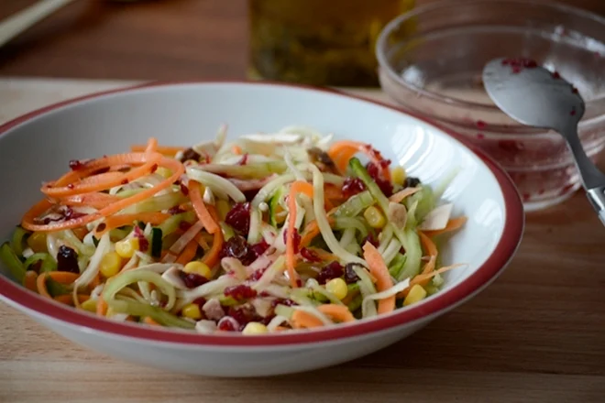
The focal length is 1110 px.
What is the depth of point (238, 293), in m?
0.43
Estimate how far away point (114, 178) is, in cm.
46.9
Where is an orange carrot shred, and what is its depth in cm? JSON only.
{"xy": [379, 277], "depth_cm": 44.3}
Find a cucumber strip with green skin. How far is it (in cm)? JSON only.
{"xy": [399, 233], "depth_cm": 46.7}
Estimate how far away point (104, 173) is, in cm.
47.8
